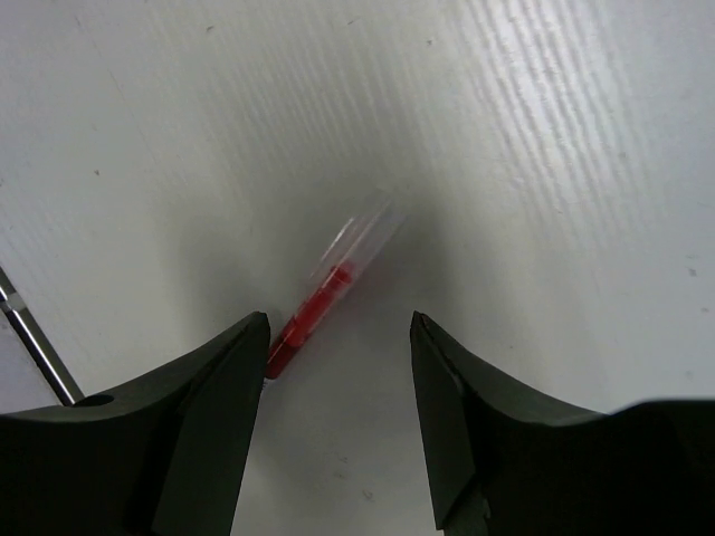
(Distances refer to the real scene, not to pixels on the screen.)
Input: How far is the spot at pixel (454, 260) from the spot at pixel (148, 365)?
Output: 13.8cm
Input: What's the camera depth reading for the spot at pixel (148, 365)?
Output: 19.0cm
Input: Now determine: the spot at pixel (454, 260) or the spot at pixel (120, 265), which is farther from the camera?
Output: the spot at pixel (120, 265)
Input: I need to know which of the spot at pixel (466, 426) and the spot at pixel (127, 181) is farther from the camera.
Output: the spot at pixel (127, 181)
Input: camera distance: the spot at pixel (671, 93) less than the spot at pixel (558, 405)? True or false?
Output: false
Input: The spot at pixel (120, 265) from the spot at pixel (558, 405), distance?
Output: 16.8cm
